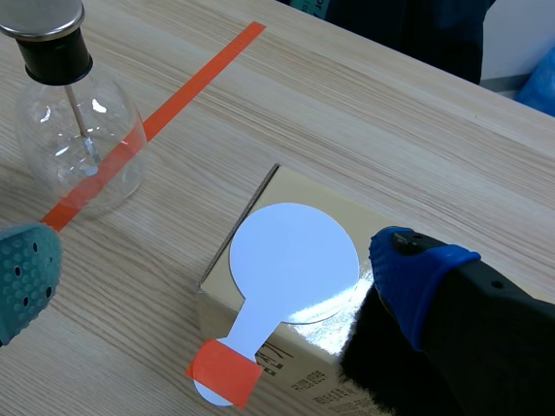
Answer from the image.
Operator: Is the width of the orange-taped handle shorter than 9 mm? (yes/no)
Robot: no
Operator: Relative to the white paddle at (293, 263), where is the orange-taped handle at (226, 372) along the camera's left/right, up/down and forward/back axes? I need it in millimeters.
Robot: 34 mm left, 47 mm down and 30 mm back
